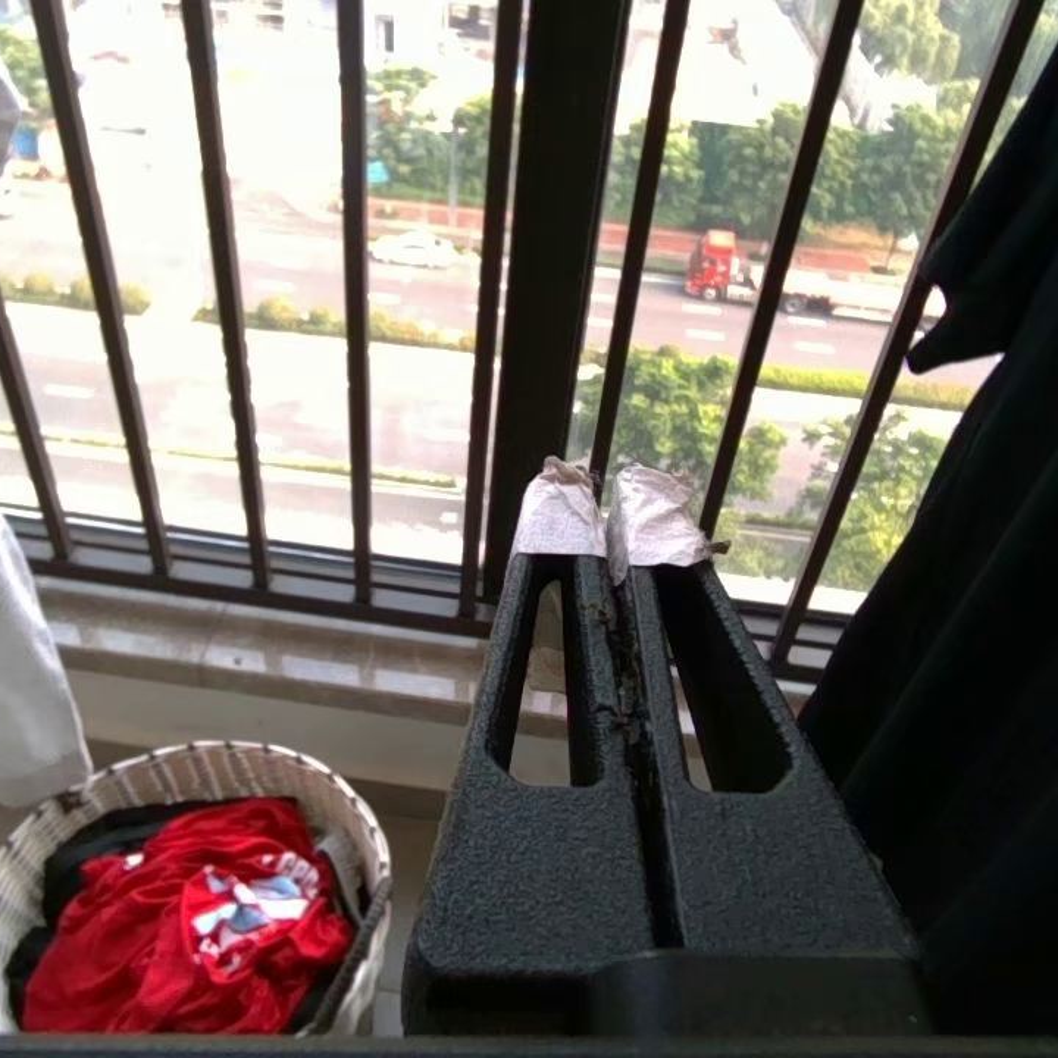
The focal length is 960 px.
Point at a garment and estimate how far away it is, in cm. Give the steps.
Pixel: (206, 930)
Edge pixels: (62, 915), (343, 915)
Size in the image = 343 - 62 = 281 px
True size ≈ 25.3 cm
Depth = focal length · true size / size in the image = 960 · 25.3 / 281 = 86.4 cm
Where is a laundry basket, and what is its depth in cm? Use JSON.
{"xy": [206, 769], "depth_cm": 93.4}
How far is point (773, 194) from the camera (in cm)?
78.0
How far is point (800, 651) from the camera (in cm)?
115.4
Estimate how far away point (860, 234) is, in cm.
79.0
